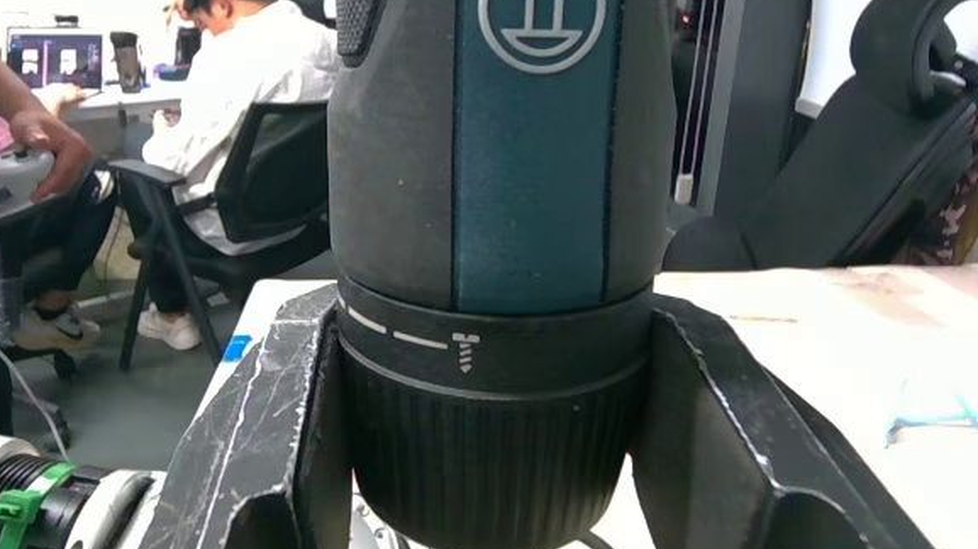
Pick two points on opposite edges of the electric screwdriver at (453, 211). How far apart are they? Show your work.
True span ~ 3.7 cm
Opposite edges: (331, 209), (663, 215)
Span in the image = sqrt((663 - 331)**2 + (215 - 209)**2) = 332 px
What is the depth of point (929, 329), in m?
0.565
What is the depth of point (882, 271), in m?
0.705
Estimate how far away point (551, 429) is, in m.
0.073
